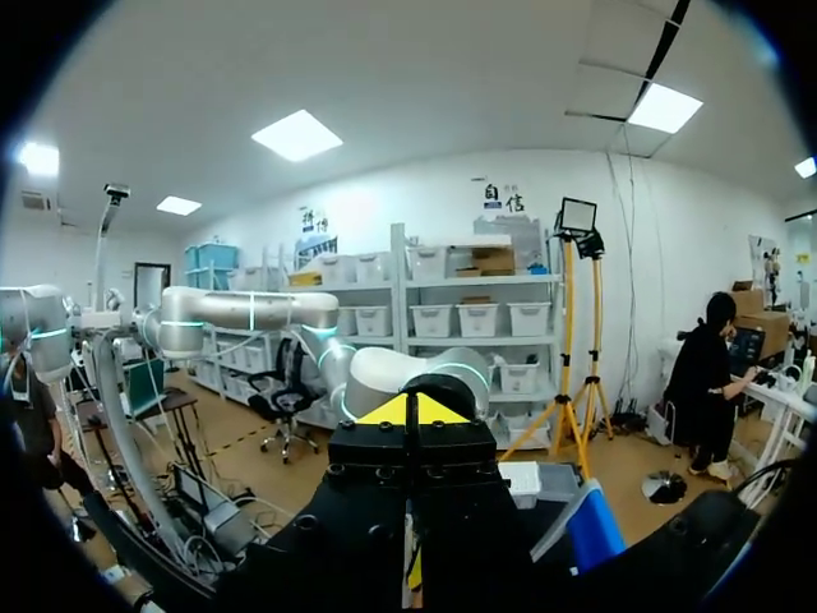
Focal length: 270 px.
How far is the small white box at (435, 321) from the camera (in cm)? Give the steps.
Actual size ≈ 25.2 cm
Endpoints: (414, 321), (449, 321)
Apparent size = 449 − 414 = 35 px
Depth = focal length × actual size ÷ apparent size = 270 × 25.2 ÷ 35 = 194.4 cm
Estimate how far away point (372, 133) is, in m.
1.978
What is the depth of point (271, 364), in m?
2.345
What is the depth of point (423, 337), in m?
1.915
